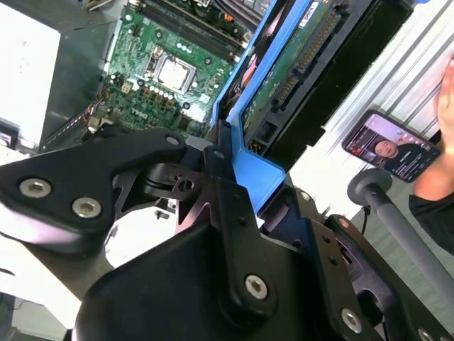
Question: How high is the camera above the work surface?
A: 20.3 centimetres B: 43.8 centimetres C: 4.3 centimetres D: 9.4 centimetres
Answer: B

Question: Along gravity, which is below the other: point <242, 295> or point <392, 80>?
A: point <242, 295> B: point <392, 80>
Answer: B

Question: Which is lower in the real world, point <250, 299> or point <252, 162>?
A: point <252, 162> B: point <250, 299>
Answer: A

